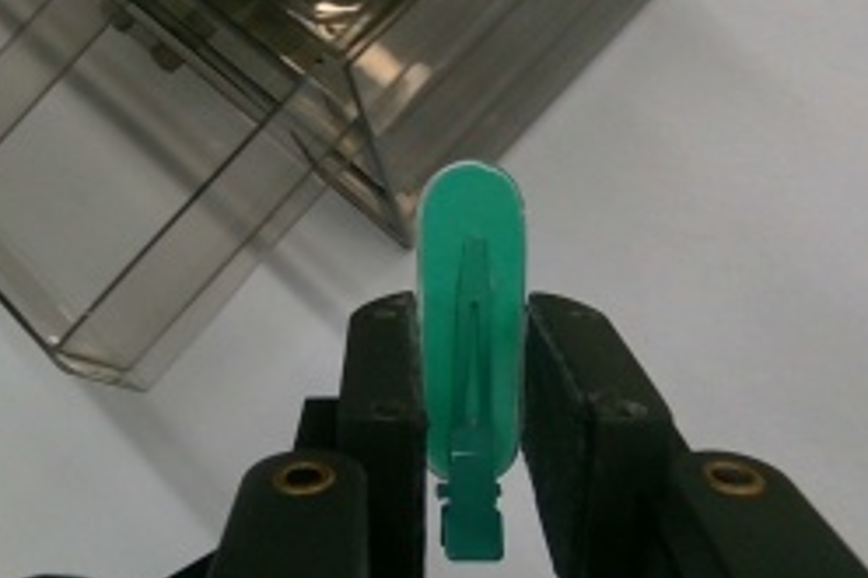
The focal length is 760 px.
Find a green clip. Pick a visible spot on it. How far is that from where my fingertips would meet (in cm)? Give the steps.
Where the fingertips would meet: pixel (471, 362), depth ≈ 11.2 cm
Green clip: pixel (470, 225), depth ≈ 9.6 cm
Ahead = object depth - fingertip depth = 9.6 - 11.2 = -1.6 cm
Right of the fingertips ≈ -0.1 cm
Down from the fingertips ≈ -1.8 cm
Distance = √(ahead² + right² + down²) = √((-1.6)² + (-0.1)² + (-1.8)²) = 2.4 cm
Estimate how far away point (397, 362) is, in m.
0.088
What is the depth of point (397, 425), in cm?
7.7
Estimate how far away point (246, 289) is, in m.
0.247
